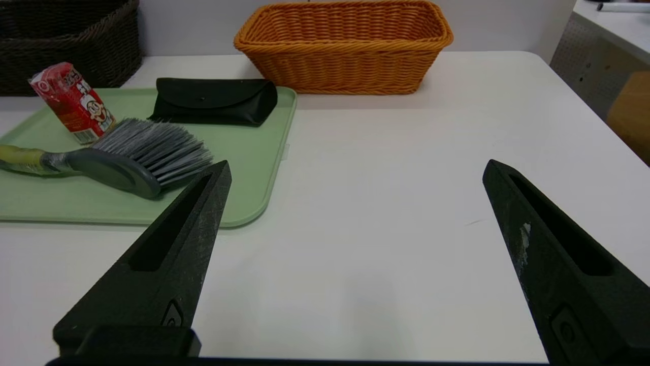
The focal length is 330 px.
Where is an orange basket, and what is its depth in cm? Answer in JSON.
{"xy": [346, 49], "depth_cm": 41.1}
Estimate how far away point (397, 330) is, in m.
0.236
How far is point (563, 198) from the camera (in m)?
0.321
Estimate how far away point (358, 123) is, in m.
0.433
